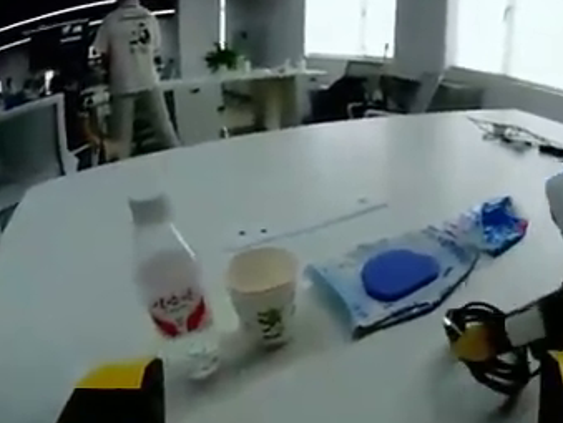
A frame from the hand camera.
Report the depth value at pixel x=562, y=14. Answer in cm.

151.8 centimetres

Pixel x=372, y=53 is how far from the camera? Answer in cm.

332.9 centimetres

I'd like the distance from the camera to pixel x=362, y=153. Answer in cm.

86.3 centimetres

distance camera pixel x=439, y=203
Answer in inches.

23.5 inches

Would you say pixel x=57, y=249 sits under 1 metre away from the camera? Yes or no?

yes

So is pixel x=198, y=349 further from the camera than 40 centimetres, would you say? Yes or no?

no

